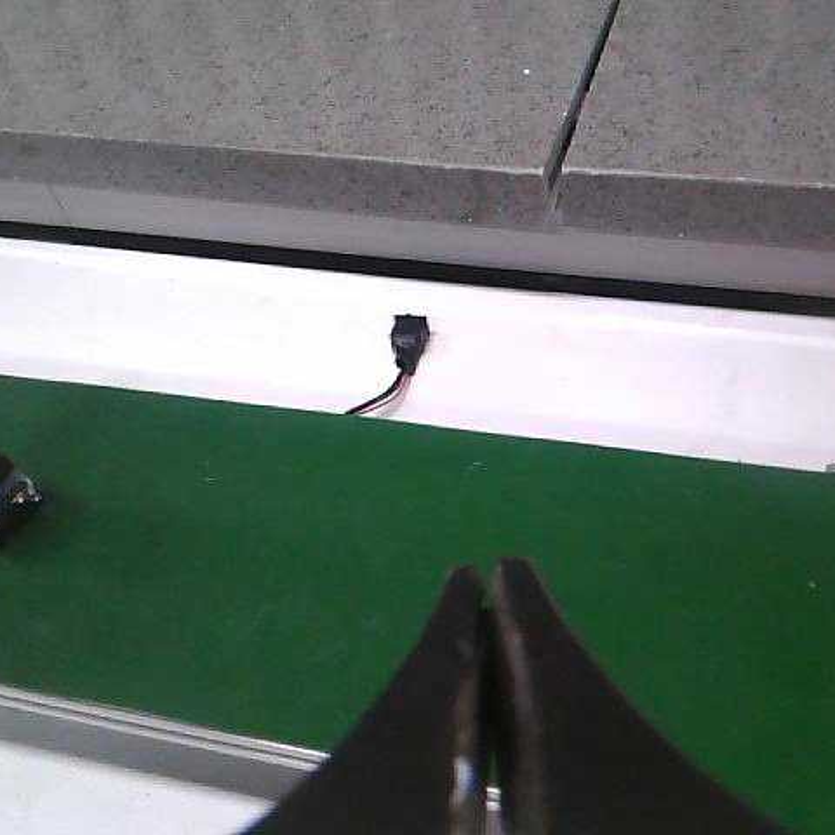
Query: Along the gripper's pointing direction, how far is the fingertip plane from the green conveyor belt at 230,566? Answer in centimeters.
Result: around 20.1 centimeters
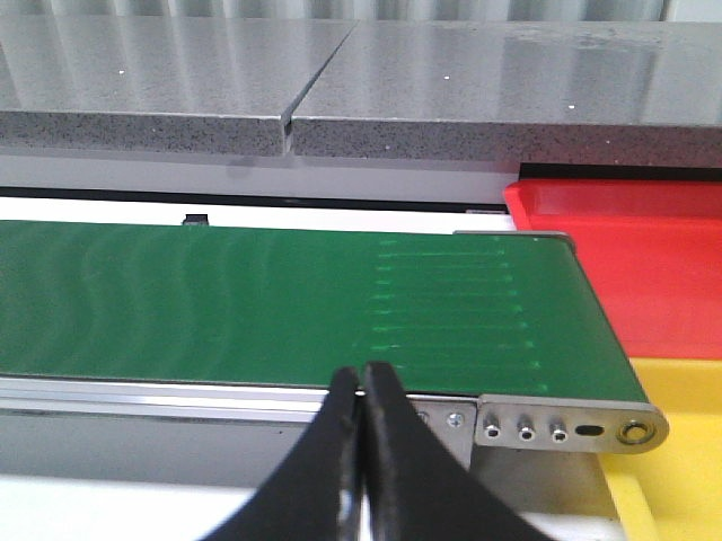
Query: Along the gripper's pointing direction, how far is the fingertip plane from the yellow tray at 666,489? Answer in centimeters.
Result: around 12.7 centimeters
